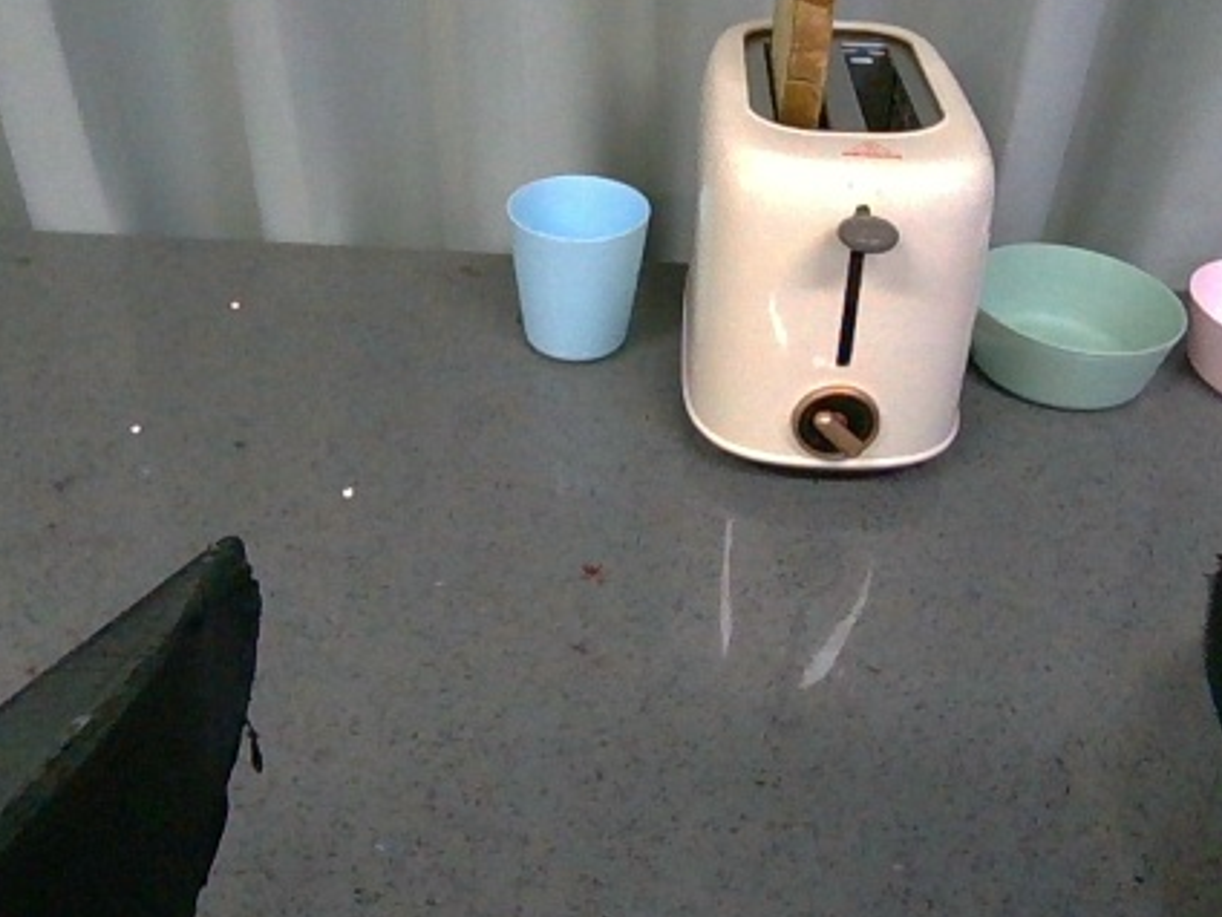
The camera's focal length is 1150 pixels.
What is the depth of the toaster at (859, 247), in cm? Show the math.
Physical size ≈ 12.7 cm
Endpoints: (695, 233), (982, 258)
Apparent size = sqrt((982 - 695)^2 + (258 - 233)^2) = 288 px
Depth = focal length * physical size / apparent size = 1150 * 12.7 / 288 = 50.7 cm
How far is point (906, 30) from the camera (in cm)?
66.5
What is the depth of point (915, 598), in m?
0.49
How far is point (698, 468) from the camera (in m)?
0.57
